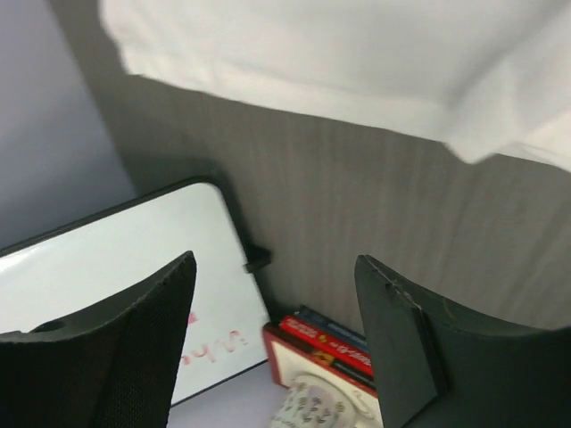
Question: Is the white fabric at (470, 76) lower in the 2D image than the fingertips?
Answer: No.

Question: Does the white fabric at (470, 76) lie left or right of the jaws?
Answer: The white fabric at (470, 76)? right.

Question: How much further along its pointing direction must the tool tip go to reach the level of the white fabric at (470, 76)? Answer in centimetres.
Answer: Roughly 8.1 cm.

